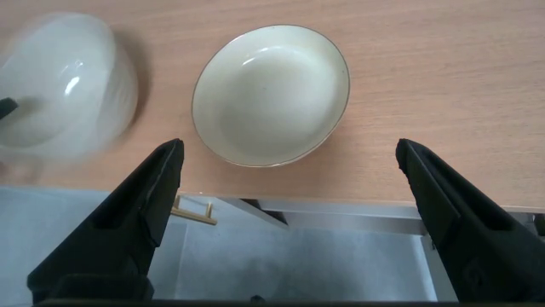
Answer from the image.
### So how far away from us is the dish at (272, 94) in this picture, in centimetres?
26 centimetres.

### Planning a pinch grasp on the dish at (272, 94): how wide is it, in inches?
6 inches.

